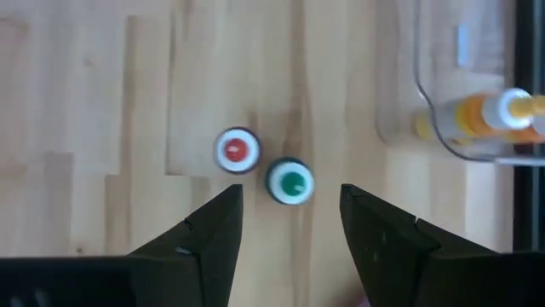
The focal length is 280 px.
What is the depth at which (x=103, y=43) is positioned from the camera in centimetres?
26.6

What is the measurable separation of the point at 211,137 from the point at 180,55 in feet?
0.281

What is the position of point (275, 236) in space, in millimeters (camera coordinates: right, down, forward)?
(5, 82, 273)

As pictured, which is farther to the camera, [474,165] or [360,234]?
[474,165]

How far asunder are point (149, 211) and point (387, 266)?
0.800 feet

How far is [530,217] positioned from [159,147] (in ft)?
1.252

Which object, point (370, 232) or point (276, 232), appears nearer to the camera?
point (370, 232)

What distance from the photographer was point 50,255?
259mm

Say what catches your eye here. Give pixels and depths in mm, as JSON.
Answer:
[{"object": "red bottle", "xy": [236, 151], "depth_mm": 176}, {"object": "green bottle", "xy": [290, 182], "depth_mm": 178}]

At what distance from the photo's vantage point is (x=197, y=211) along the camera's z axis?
0.080 m

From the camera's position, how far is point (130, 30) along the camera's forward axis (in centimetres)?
26.8

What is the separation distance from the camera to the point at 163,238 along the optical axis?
0.065m

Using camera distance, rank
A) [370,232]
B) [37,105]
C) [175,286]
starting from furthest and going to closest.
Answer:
[37,105] → [370,232] → [175,286]

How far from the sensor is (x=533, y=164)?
0.935 feet

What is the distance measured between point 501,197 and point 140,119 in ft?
1.239

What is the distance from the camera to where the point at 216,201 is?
0.288 feet

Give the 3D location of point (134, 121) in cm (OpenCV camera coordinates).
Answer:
(-13.2, -3.0, 26.7)

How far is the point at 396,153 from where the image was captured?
283 mm
